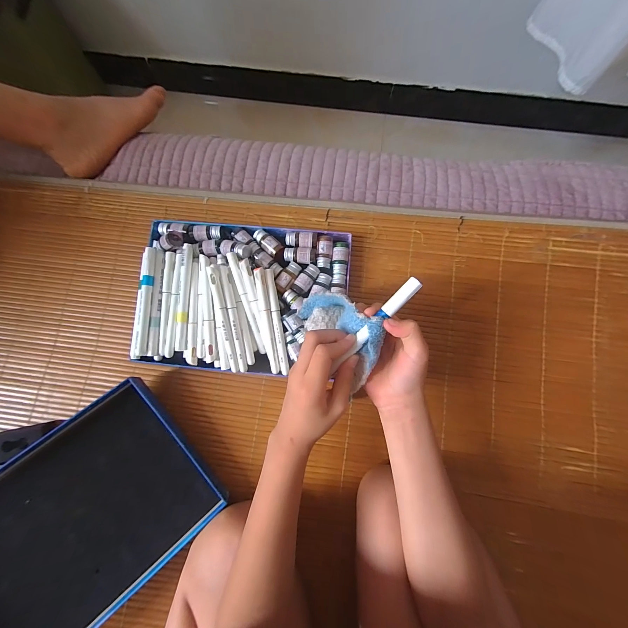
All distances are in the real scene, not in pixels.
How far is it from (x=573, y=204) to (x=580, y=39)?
35.7cm

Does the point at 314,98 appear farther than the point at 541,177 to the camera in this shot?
Yes

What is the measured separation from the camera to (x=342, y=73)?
839 millimetres

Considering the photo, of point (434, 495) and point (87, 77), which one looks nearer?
point (434, 495)

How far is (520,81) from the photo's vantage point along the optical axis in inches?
30.91

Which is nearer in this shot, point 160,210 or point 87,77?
point 160,210

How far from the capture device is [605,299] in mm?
349

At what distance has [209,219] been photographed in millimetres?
390

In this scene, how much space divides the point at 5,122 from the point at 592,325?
0.796 m

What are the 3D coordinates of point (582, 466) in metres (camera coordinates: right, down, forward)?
(0.326, 0.185, 0.327)

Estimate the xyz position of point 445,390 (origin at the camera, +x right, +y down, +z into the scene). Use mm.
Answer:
(172, 99, 351)

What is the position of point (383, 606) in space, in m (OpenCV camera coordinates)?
(0.065, 0.272, 0.250)

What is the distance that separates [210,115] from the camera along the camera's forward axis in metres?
0.911

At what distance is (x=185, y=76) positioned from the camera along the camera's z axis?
2.953 ft

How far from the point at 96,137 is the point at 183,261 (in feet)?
0.809

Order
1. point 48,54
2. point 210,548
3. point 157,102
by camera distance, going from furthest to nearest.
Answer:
point 48,54
point 157,102
point 210,548

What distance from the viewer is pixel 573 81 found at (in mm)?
484

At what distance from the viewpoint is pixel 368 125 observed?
92.1cm

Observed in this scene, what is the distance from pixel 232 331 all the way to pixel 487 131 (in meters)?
1.091

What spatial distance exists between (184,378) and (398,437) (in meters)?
0.281

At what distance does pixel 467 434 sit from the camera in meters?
0.337

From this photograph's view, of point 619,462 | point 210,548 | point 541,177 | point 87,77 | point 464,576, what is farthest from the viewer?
point 87,77

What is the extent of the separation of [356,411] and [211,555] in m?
0.215
